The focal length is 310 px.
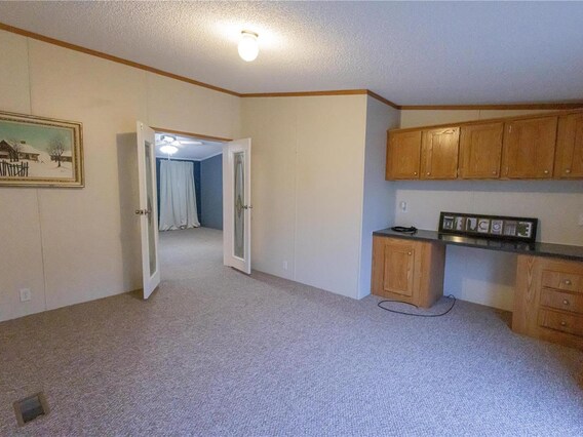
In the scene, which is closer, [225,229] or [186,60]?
[186,60]

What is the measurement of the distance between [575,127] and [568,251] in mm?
1147

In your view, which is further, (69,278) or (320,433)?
(69,278)

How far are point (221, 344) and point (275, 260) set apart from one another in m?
2.02

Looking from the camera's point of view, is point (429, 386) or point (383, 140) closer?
point (429, 386)

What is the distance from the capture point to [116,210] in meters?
3.67

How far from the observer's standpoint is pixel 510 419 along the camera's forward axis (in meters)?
1.82

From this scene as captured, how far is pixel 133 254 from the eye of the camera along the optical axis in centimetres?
386

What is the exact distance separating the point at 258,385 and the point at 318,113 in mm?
3099

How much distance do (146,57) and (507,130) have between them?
3.82 metres

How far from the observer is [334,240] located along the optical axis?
3.91 metres

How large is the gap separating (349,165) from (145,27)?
2.37m

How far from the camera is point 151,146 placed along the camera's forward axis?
380 cm

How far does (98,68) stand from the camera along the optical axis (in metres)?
3.37

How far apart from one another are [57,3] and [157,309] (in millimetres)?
2756

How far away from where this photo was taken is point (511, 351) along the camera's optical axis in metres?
2.58

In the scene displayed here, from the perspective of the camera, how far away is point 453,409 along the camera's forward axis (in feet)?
6.24

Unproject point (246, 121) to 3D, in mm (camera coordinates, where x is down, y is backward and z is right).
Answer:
(-1476, -4754, -671)

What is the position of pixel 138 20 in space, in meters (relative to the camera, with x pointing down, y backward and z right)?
(-1.51, -2.41, -1.16)

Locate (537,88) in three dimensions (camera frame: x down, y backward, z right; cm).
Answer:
(-125, -290, 237)

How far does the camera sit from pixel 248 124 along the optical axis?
15.5 ft

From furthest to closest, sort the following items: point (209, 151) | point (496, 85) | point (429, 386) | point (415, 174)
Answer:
point (209, 151) > point (415, 174) > point (496, 85) > point (429, 386)

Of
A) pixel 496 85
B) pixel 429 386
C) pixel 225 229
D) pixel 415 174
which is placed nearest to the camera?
pixel 429 386
